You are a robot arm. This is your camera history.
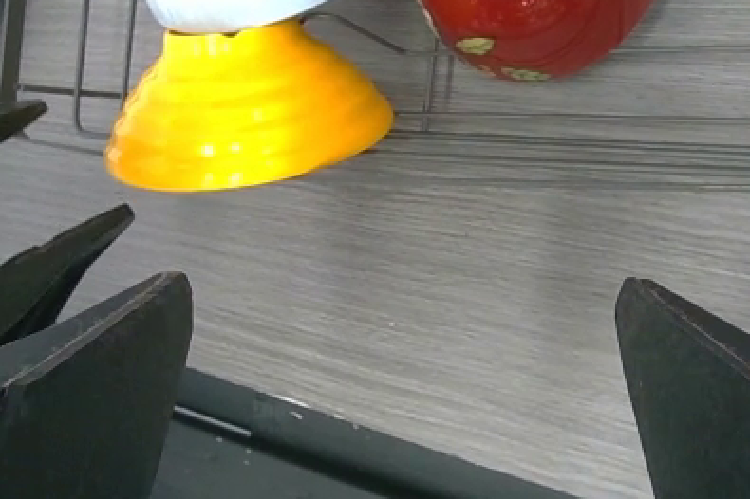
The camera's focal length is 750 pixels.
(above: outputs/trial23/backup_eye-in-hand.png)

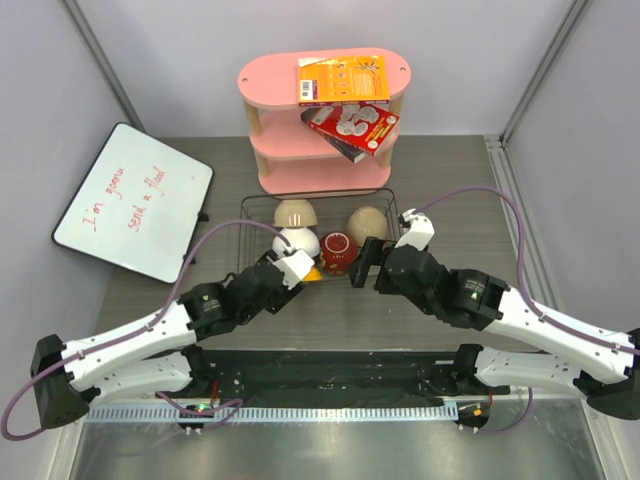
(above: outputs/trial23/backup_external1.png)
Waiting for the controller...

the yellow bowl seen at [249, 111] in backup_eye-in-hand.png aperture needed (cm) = 6.0
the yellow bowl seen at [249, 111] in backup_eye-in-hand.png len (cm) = 11.2
